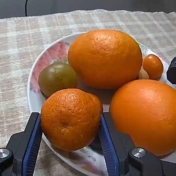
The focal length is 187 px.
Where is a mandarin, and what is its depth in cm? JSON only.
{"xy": [68, 122], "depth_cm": 10.4}
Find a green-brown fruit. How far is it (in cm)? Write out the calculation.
Location: (57, 77)
Edges: (38, 83), (73, 70)
Size in the image = √((73 - 38)² + (83 - 70)²) = 37 px
Actual size ≈ 3.2 cm
Depth = focal length × actual size / size in the image = 187 × 3.2 / 37 = 16.2 cm
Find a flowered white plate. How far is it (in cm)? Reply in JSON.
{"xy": [34, 71], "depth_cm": 17.5}
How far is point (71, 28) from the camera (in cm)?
29.0
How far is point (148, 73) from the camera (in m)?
0.202
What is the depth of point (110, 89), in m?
0.175
